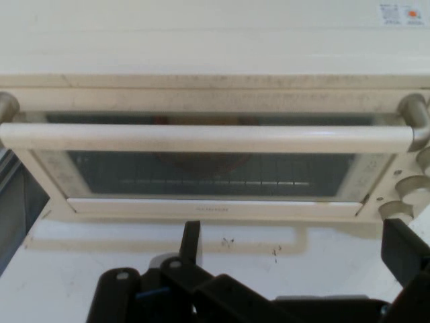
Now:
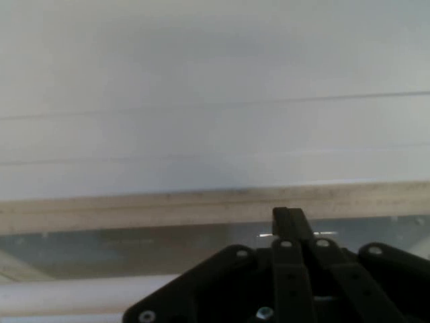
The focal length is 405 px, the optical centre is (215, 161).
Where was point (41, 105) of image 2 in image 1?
[97, 26]
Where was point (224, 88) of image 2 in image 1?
[214, 21]
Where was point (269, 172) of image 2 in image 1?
[237, 67]
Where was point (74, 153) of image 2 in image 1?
[117, 51]
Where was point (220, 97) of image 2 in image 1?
[211, 26]
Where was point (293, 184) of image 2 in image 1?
[251, 74]
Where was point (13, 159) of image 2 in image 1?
[79, 53]
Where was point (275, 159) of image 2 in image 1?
[242, 60]
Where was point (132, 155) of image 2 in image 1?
[152, 54]
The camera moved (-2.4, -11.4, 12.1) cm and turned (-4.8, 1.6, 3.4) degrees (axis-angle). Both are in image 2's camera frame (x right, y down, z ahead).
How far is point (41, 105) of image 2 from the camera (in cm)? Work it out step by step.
Same point in image 1: (97, 26)
Lens distortion: small
With the camera's turn undone = (97, 26) rotated by (4.8, -1.6, -3.4) degrees = (71, -6)
Parallax in y = -6 − 105 = -111 px
Pixels from centre = -6 − 161 = -167 px
Depth = (focal length × move down − pixels from centre × move ahead) / parallax = (405 × (-11.4) − (-167) × 12.1) / (-111) = (-4617 − (-2020.7)) / (-111) = -2596.3 / (-111) = 23.4 cm
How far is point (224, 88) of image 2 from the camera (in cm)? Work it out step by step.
Same point in image 1: (214, 21)
Lens distortion: small
With the camera's turn undone = (214, 21) rotated by (4.8, -1.6, -3.4) degrees = (193, -18)
Parallax in y = -18 − 88 = -106 px
Pixels from centre = -18 − 161 = -179 px
Depth = (focal length × move down − pixels from centre × move ahead) / parallax = (405 × (-11.4) − (-179) × 12.1) / (-106) = (-4617 − (-2165.9)) / (-106) = -2451.1 / (-106) = 23.1 cm
